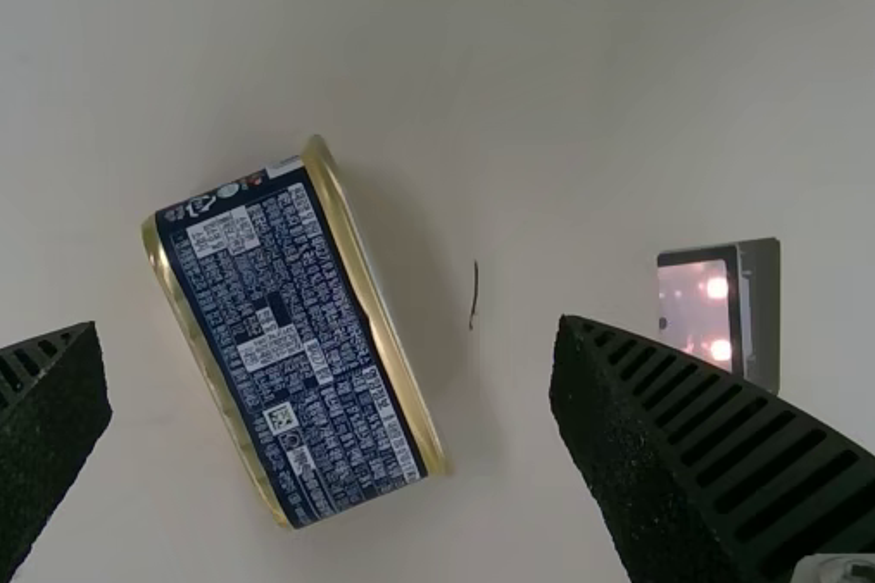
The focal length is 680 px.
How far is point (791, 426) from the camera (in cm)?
8.3
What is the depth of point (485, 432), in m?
0.241
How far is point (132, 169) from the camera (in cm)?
20.7
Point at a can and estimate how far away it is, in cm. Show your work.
Position in the image: (290, 351)
Endpoints: (230, 181), (353, 503)
Size in pixels = √((353 - 230)² + (503 - 181)²) = 345 px
Actual size ≈ 8.9 cm
Depth = focal length × actual size / size in pixels = 680 × 8.9 / 345 = 17.5 cm
